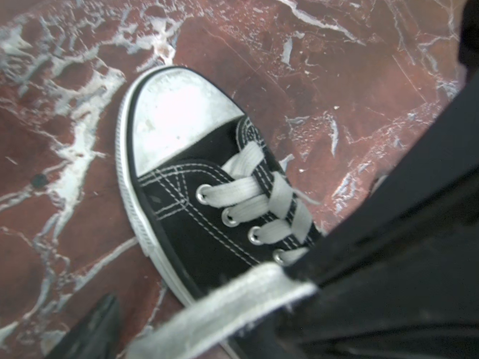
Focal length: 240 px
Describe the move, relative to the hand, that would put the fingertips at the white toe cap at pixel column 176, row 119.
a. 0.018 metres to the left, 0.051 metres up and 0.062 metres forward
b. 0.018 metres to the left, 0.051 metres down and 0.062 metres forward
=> a.
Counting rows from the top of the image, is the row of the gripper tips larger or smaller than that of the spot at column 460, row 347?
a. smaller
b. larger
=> a.
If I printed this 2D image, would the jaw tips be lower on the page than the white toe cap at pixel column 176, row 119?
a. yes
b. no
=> a.
